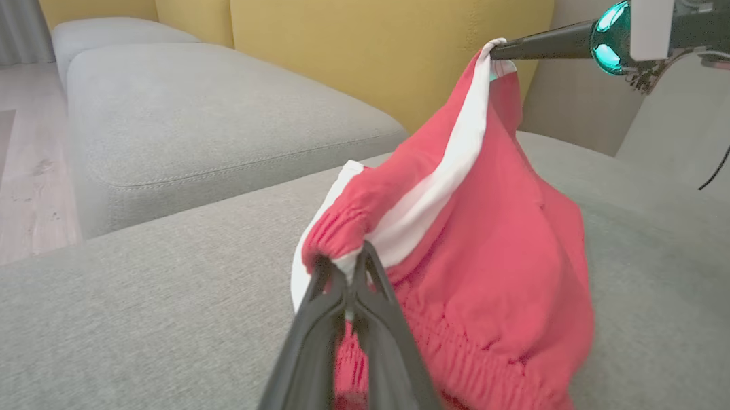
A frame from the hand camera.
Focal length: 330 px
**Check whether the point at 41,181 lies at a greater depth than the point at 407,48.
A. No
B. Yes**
B

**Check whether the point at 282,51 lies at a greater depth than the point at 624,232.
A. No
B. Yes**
B

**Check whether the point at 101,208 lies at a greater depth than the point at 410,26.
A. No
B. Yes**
A

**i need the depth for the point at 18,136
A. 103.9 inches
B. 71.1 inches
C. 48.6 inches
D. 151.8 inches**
C

